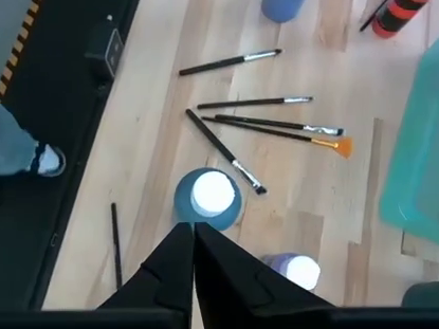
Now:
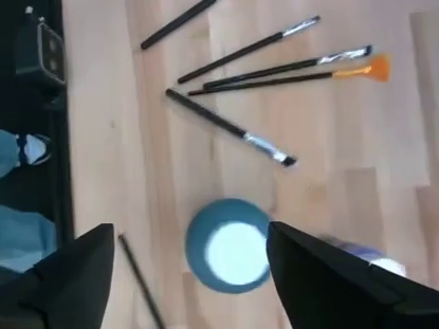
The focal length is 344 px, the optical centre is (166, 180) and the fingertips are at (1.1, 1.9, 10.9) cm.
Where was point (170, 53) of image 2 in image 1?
[199, 85]
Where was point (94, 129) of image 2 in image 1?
[123, 118]
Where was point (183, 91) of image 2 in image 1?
[199, 114]
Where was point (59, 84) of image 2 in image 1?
[110, 76]
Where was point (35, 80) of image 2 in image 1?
[94, 67]
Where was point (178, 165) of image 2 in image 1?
[177, 166]
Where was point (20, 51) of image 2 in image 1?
[94, 40]
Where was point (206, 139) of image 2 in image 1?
[205, 154]
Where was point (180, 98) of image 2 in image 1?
[195, 118]
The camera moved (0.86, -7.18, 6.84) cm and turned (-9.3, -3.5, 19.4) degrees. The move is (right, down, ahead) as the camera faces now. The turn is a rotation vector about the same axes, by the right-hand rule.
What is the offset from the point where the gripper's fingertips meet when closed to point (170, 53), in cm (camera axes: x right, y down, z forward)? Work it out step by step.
Match in image 1: (199, 85)
Lens distortion: small
With the camera's turn undone = (199, 85) rotated by (9.3, 3.5, -19.4) degrees = (177, 12)
Parallax in y = 12 - 53 = -41 px
Pixels from centre = 12 - 180 = -168 px
Depth = (focal length × move down - pixels from centre × move ahead) / parallax = (344 × (-7.18) - (-168) × 6.84) / (-41) = (-2469.92 - (-1149.12)) / (-41) = -1320.8 / (-41) = 32.2 cm
Right of the camera = (x - centre x) × depth / focal length = (170 - 166) × 32.2 / 344 = 0.4 cm
Down from the camera = (y - centre y) × depth / focal length = (53 - 180) × 32.2 / 344 = -11.9 cm
Offset = (right, down, depth) - fingertips = (0.4, -11.9, 32.2) - (1.1, 1.9, 10.9) = (-0.7, -13.8, 21.3) cm
Between the fingers? no
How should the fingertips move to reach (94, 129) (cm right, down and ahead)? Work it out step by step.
Match in image 1: (123, 118)
Lens distortion: small
With the camera's turn undone = (123, 118) rotated by (9.3, 3.5, -19.4) degrees = (114, 75)
Parallax in y = 75 - 129 = -54 px
Pixels from centre = 75 - 180 = -105 px
Depth = (focal length × move down - pixels from centre × move ahead) / parallax = (344 × (-7.18) - (-105) × 6.84) / (-54) = (-2469.92 - (-718.2)) / (-54) = -1751.72 / (-54) = 32.4 cm
Right of the camera = (x - centre x) × depth / focal length = (94 - 166) × 32.4 / 344 = -6.8 cm
Down from the camera = (y - centre y) × depth / focal length = (129 - 180) × 32.4 / 344 = -4.8 cm
Offset = (right, down, depth) - fingertips = (-6.8, -4.8, 32.4) - (1.1, 1.9, 10.9) = (-7.9, -6.7, 21.5) cm
Between the fingers? no
